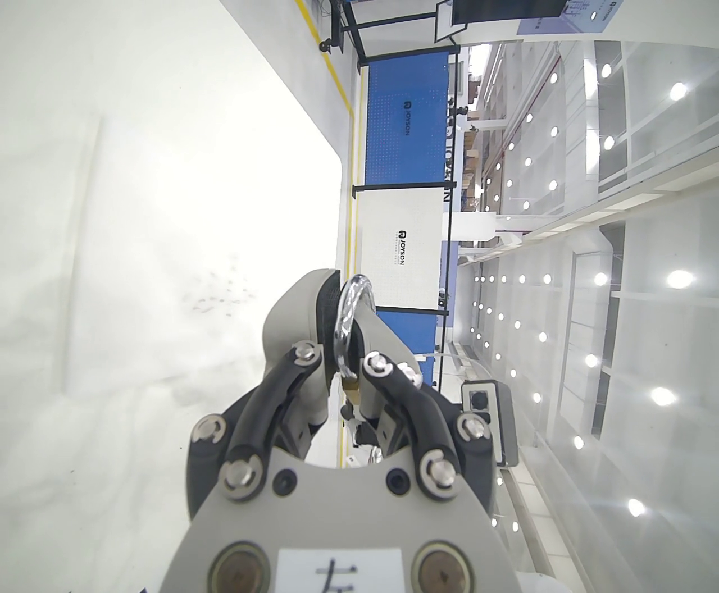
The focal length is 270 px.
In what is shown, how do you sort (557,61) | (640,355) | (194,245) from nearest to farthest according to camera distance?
(194,245)
(640,355)
(557,61)

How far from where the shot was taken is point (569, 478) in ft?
17.643

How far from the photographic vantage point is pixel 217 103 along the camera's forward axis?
273 mm

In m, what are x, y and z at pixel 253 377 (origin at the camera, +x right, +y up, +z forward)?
(-0.144, -0.119, 0.401)

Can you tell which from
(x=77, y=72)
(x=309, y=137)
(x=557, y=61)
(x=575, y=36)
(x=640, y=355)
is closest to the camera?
(x=77, y=72)

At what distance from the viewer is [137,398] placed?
0.740ft

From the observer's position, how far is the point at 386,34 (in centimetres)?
275.6

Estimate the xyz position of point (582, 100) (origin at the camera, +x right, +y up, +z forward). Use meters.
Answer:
(5.052, 4.266, 5.330)

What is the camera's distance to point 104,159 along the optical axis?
0.179 m

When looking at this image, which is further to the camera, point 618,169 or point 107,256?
point 618,169

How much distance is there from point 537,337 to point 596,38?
6.532 metres

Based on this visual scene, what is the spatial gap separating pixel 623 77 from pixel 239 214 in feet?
26.474

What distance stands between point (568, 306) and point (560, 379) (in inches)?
70.91

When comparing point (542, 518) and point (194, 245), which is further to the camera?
point (542, 518)

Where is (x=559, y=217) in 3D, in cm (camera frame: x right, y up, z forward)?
(535.4, 203.9, 661.5)

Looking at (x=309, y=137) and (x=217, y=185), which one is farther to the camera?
(x=309, y=137)

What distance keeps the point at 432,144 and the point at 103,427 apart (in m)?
3.552

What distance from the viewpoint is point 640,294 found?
5166 millimetres

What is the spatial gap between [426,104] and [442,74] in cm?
35.3

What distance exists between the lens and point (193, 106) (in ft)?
0.806

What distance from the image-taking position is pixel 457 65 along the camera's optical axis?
2828 millimetres

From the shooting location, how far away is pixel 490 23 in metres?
2.475

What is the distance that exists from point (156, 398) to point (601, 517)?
765.7 cm
